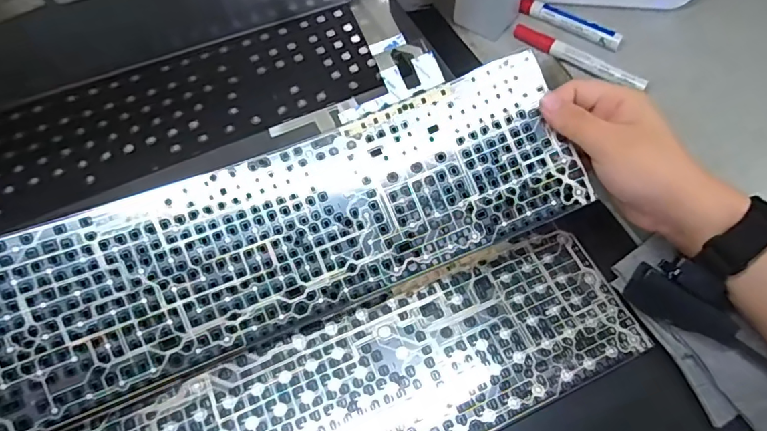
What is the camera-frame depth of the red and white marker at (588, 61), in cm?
49.2
